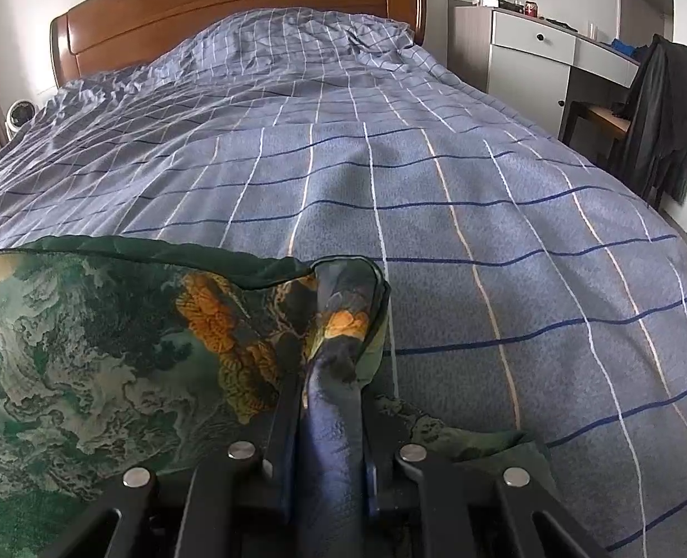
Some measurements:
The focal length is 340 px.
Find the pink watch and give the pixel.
not visible
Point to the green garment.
(52,356)
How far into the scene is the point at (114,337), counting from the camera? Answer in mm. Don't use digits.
ninety-five millimetres
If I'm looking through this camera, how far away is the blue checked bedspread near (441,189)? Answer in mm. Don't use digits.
two hundred one millimetres
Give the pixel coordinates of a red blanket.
not visible
